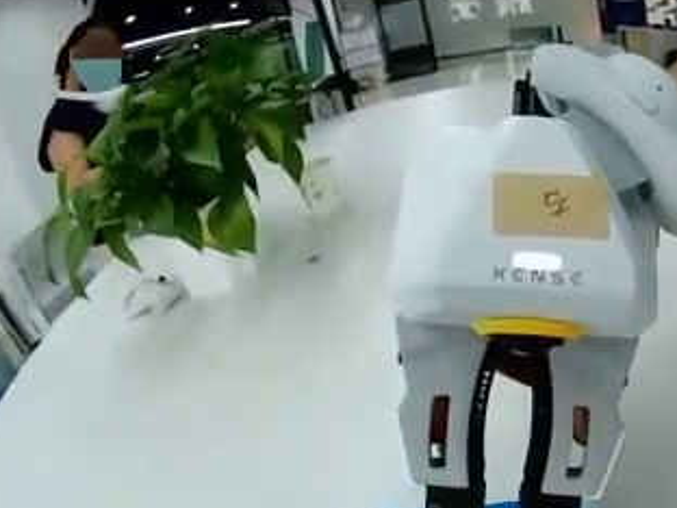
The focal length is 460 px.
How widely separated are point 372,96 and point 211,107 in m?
5.834

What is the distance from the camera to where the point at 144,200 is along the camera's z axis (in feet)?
1.625

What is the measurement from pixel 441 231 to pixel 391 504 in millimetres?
232

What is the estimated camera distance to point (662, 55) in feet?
12.075

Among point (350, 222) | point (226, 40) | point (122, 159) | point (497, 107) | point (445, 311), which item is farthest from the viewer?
point (497, 107)

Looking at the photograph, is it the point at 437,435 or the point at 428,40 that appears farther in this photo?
the point at 428,40

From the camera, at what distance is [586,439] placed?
5.15 inches

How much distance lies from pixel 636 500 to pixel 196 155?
479 millimetres

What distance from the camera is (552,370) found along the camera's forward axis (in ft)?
0.453

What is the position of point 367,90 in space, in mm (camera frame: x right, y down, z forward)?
(295, -2398, 6455)

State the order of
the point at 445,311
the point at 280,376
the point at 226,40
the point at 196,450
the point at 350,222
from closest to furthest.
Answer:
1. the point at 445,311
2. the point at 196,450
3. the point at 280,376
4. the point at 226,40
5. the point at 350,222

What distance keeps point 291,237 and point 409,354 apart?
0.577m

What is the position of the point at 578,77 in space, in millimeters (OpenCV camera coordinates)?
(52, -45, 93)

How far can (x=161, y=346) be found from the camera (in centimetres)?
58.0

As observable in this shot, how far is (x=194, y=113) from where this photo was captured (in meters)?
0.474

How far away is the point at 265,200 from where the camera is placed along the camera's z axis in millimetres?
969

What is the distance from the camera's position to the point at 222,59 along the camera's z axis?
54.9cm

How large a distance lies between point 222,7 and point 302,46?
485.6 centimetres

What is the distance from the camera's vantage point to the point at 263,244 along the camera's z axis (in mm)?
748

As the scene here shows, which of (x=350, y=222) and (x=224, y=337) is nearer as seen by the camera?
(x=224, y=337)

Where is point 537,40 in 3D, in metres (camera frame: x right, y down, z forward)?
(2.385, -3.033, 5.357)

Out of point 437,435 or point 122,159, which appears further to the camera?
point 122,159

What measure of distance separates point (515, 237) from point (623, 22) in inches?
248.11
